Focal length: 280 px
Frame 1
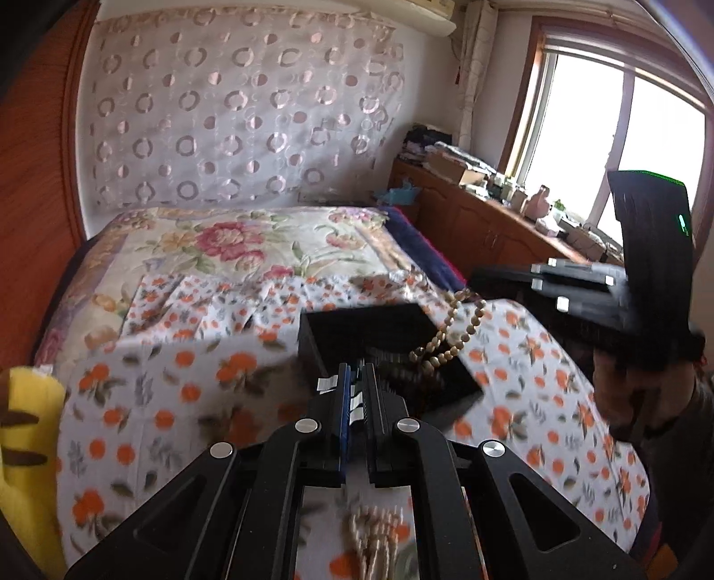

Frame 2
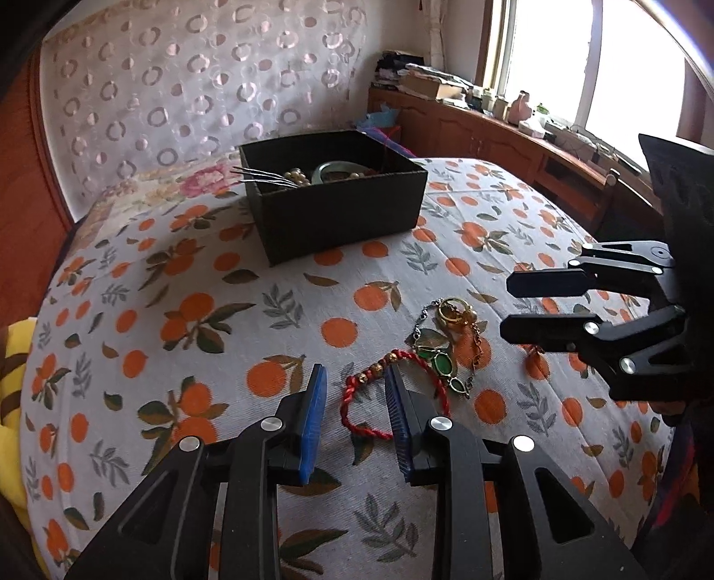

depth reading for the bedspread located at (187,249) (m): 0.20
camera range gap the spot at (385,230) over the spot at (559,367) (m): 0.07
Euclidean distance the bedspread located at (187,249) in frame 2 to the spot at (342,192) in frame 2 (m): 0.14
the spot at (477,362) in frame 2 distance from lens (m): 0.15
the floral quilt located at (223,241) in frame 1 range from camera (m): 0.92
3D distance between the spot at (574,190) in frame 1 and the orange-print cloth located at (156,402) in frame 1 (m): 2.09
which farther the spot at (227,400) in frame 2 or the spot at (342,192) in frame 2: spot at (342,192) in frame 2
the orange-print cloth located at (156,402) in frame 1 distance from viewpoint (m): 0.19
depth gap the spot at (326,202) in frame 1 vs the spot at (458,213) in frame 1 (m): 0.46
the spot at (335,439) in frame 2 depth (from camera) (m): 0.12
